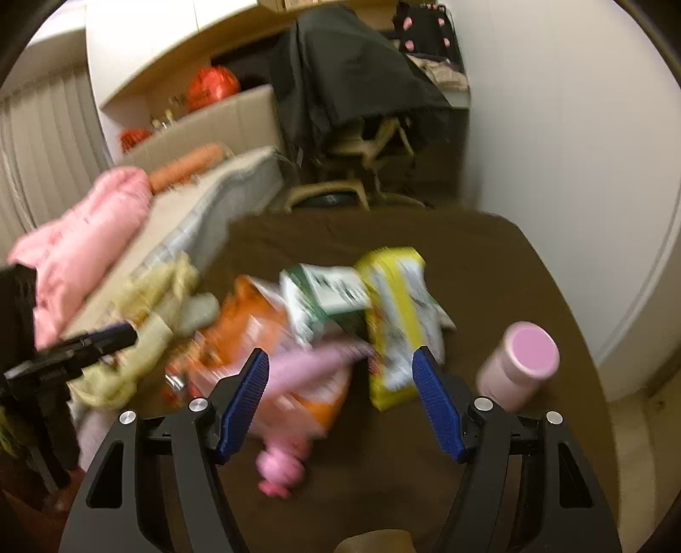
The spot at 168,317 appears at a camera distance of 28.9 centimetres.
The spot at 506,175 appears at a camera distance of 74.7 centimetres.
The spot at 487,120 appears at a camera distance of 79.2 centimetres.
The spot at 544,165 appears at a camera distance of 48.4 centimetres.
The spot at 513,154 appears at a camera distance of 65.2 centimetres.
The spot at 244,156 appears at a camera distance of 110.5 centimetres.
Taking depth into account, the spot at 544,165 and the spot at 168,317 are 86.0 centimetres apart.
